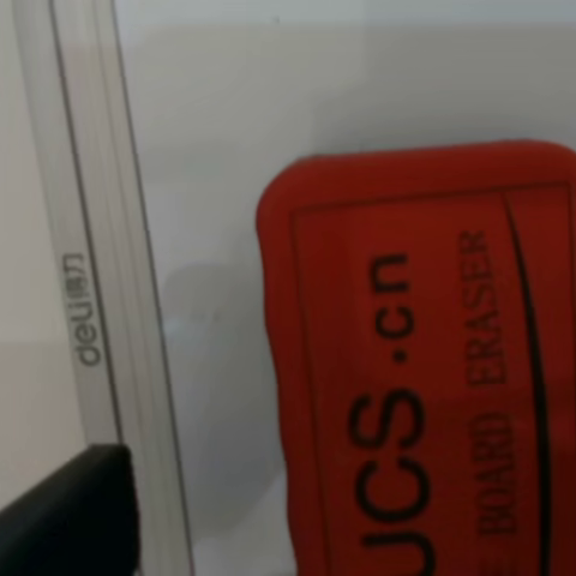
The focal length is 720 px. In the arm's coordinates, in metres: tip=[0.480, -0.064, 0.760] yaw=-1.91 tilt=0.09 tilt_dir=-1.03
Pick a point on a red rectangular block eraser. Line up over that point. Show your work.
Red rectangular block eraser: pixel (436, 361)
Where the gripper would land: (399, 468)
Error right in the picture ≈ 0.006 m
Error up in the picture ≈ 0.019 m
Picture right, in the arm's axes = (cos(yaw), sin(yaw)) = (cos(-1.91), sin(-1.91)) = (-0.333, -0.943)
Picture up, in the arm's axes = (-sin(yaw), cos(yaw)) = (0.943, -0.333)
Move = error right * picture right + error up * picture up = 0.006 * (-0.333, -0.943) + 0.019 * (0.943, -0.333) = (0.016, -0.012) m
New position = tip + move = (0.480, -0.064) + (0.016, -0.012) = (0.496, -0.076) m
Length of the move = sqrt(0.016^2 + (-0.012)^2) = 0.02000 m
Lined up already (within 0.02 m)? 0.02000 >= 0.02, so no
